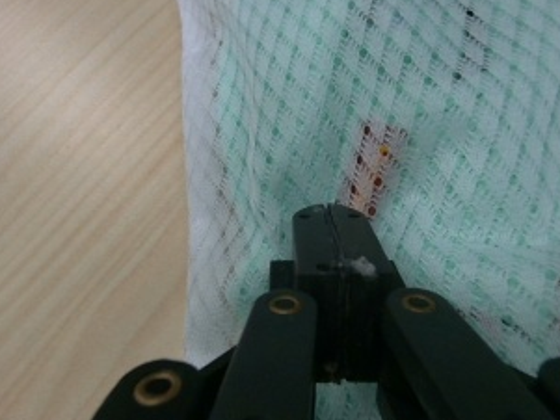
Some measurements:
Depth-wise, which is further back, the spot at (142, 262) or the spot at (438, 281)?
spot at (142, 262)
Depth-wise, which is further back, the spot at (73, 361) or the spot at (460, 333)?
spot at (73, 361)
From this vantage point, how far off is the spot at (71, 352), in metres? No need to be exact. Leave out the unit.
0.15
